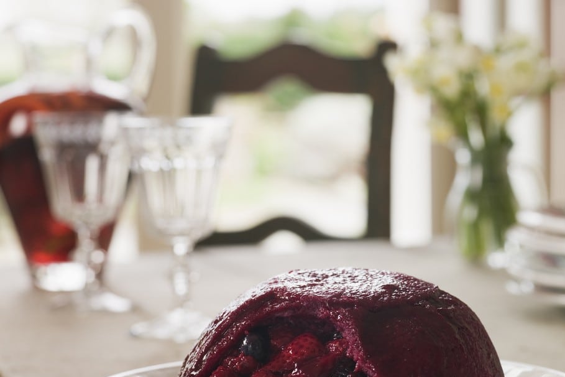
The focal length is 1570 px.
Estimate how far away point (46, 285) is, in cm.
137.6
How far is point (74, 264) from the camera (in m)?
1.395
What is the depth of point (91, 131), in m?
1.281
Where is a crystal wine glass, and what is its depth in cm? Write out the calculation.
Position in the image: (176, 201)
Opposite edges: (176, 339), (178, 118)
Apparent span = sqrt((178 - 176)**2 + (339 - 118)**2) = 221 px
Real span ~ 16.3 cm
Distance from the camera = focal length * real span / apparent span = 1570 * 16.3 / 221 = 115.8 cm
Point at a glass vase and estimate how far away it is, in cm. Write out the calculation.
Position in the image: (482, 200)
Opposite edges: (480, 262), (485, 140)
Apparent span = sqrt((485 - 480)**2 + (262 - 140)**2) = 122 px
Real span ~ 11.2 cm
Distance from the camera = focal length * real span / apparent span = 1570 * 11.2 / 122 = 144.1 cm
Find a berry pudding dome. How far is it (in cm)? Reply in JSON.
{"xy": [334, 369], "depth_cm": 78.0}
